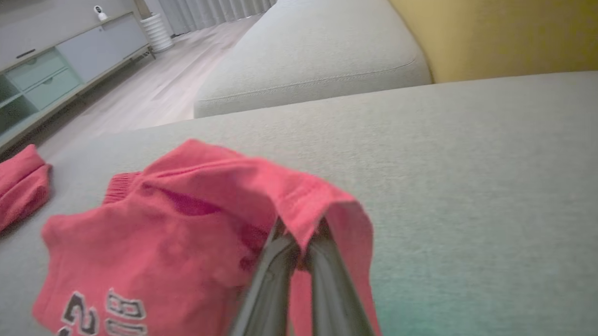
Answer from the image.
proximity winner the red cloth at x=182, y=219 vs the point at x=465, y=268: red cloth at x=182, y=219
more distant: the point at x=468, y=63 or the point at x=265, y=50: point at x=265, y=50
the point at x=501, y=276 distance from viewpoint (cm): 13.1
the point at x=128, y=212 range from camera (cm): 12.6
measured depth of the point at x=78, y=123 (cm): 178.8
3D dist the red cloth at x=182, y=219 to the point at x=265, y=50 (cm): 61.2
